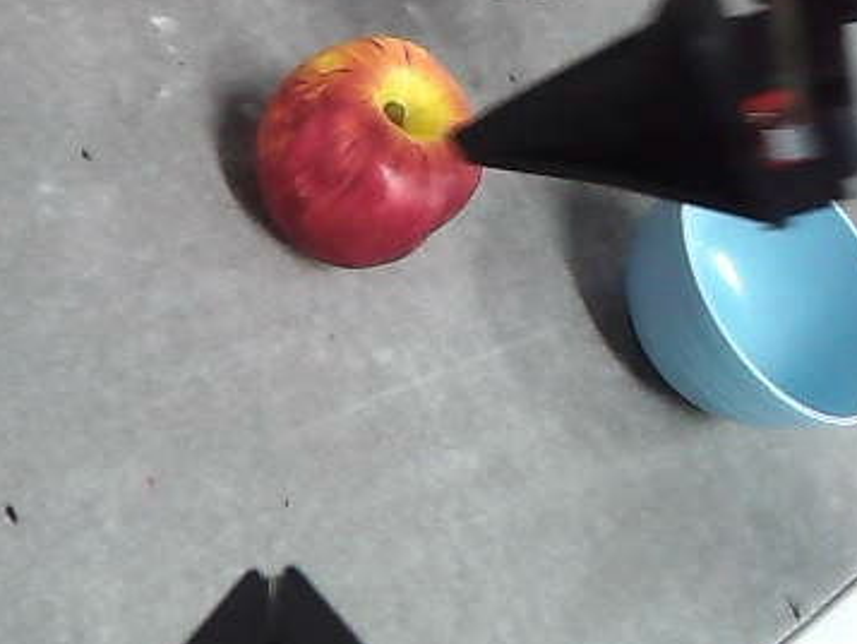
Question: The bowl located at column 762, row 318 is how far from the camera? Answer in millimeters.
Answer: Looks like 490mm.

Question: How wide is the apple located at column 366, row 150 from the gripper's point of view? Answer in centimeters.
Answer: Just about 7.9cm.

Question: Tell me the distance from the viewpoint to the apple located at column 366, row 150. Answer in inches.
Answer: Its depth is about 13.9in.

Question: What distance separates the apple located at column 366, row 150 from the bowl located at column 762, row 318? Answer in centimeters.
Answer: Close to 23.9cm.

